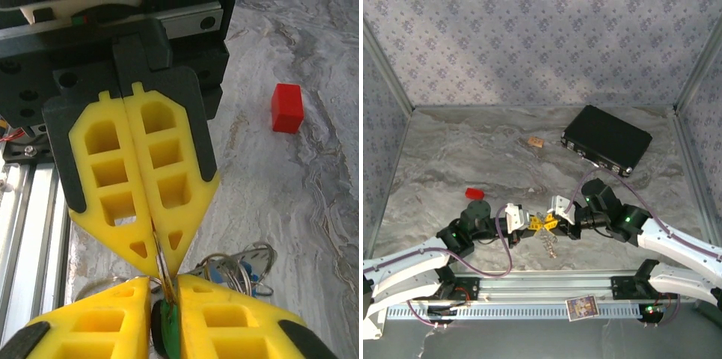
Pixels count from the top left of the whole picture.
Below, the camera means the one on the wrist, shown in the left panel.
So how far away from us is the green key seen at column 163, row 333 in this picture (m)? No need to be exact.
0.09
